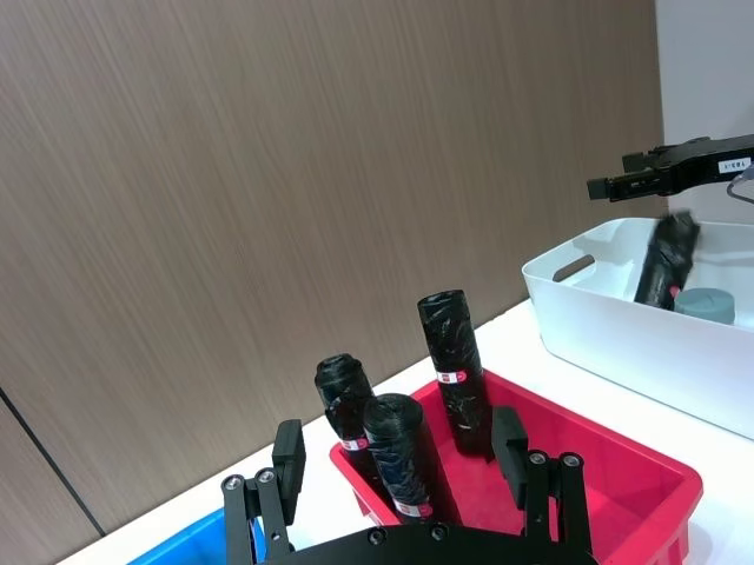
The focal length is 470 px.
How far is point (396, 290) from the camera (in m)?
0.627
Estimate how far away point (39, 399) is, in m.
0.460
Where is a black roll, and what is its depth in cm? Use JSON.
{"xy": [402, 444], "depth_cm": 29.0}
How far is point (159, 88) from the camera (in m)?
0.462
